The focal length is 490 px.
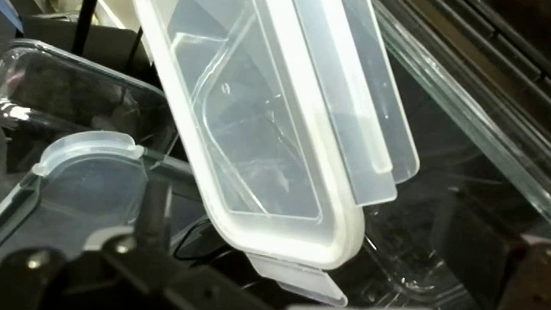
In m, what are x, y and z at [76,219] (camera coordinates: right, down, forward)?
(-0.148, 0.048, 0.350)

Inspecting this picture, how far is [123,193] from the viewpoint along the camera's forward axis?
13.57 inches

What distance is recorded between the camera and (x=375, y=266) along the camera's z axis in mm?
304

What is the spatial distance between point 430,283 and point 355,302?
43 millimetres

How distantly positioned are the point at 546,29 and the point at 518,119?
0.159 feet

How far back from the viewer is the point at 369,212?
1.013 feet

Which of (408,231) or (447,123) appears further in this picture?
(408,231)

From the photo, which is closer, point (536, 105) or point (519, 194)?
point (536, 105)

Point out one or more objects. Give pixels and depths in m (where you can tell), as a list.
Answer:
- clear lid (261, 84)
- clip-edged lid (87, 192): 0.328 m

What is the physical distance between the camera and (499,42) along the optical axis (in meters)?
0.227

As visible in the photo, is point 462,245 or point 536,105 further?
point 536,105

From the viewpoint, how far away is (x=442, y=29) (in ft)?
0.796

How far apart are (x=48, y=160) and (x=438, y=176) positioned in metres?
0.228

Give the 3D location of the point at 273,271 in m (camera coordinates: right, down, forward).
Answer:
(-0.002, 0.066, 0.282)

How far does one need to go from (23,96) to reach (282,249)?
0.206 m

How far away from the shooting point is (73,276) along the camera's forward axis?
0.345 ft

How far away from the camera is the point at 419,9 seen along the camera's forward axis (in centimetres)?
24.6

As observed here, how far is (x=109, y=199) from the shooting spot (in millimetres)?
348
